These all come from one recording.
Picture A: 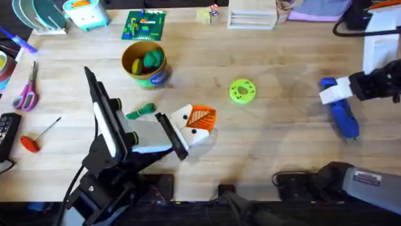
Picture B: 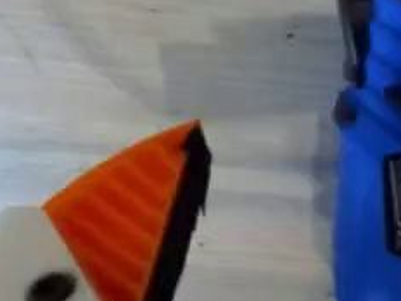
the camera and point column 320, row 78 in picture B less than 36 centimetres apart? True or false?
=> True
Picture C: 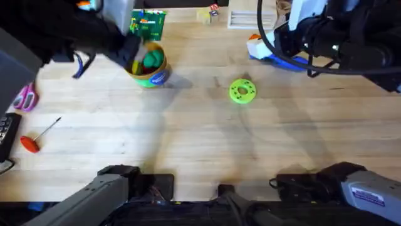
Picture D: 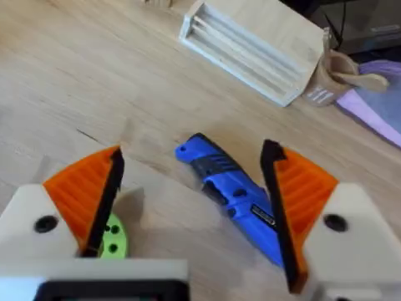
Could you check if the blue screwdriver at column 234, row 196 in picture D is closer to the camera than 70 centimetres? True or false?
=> True
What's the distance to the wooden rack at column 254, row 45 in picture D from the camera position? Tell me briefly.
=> About 42.0 centimetres.
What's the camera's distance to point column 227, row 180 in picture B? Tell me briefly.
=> Maybe 27.9 centimetres.
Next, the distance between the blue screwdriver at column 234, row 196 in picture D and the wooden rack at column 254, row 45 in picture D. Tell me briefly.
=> The distance is about 21.1 centimetres.
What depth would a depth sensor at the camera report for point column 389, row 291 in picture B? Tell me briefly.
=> 24.9 centimetres, roughly.
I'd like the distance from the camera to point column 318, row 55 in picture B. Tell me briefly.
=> The camera is 24.5 centimetres from point column 318, row 55 in picture B.
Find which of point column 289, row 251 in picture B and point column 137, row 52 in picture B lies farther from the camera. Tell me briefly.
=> That would be point column 289, row 251 in picture B.
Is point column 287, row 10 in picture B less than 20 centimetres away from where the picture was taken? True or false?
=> False
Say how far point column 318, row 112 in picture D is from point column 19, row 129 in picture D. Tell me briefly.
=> Roughly 40.5 centimetres in a straight line.
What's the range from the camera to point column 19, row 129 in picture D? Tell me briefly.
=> Estimated at 34.9 centimetres.
